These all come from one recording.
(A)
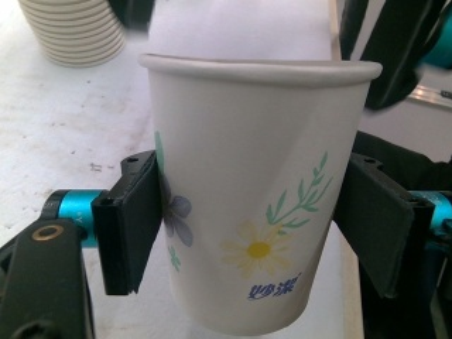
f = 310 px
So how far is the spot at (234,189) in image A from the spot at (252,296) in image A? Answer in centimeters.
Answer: ~3.5 cm
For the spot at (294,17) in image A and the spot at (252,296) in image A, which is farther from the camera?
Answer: The spot at (294,17) in image A
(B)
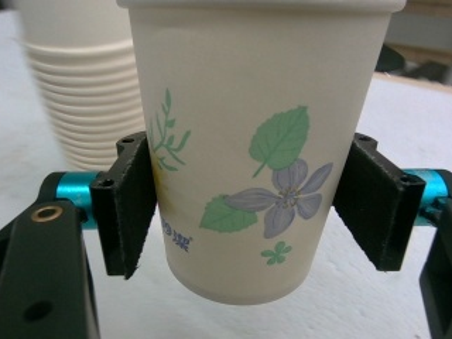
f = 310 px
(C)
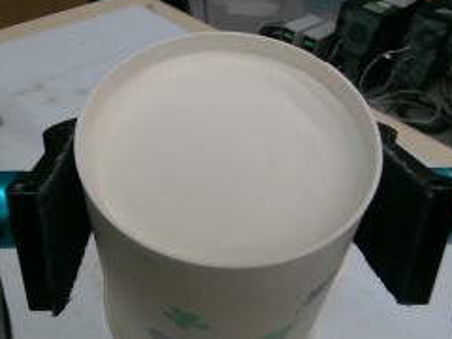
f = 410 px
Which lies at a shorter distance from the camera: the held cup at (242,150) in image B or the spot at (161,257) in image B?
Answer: The held cup at (242,150) in image B
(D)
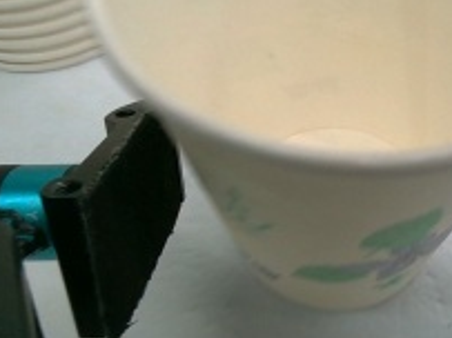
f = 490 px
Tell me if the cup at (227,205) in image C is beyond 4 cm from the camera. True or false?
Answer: True
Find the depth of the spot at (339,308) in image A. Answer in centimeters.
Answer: ~17.0 cm
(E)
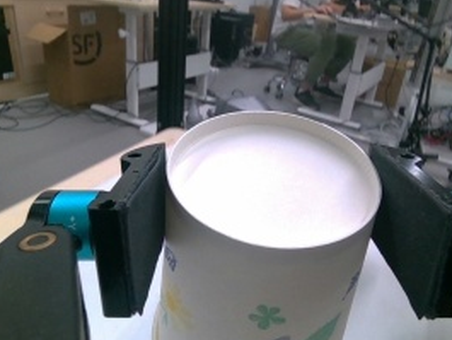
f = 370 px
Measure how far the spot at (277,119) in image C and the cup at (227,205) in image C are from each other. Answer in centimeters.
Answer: ~2.4 cm
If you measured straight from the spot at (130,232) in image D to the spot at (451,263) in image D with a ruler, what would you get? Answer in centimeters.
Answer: ~8.2 cm
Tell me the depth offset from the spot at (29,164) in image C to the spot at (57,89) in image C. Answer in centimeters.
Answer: ~10.1 cm
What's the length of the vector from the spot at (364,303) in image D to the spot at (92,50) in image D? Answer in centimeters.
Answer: ~12.3 cm
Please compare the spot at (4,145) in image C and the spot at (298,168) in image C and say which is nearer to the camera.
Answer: The spot at (298,168) in image C
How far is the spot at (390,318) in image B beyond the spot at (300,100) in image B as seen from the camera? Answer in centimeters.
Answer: ~8.5 cm
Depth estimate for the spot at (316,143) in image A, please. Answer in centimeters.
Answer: ~6.5 cm
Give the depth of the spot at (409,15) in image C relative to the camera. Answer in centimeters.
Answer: ~162.4 cm
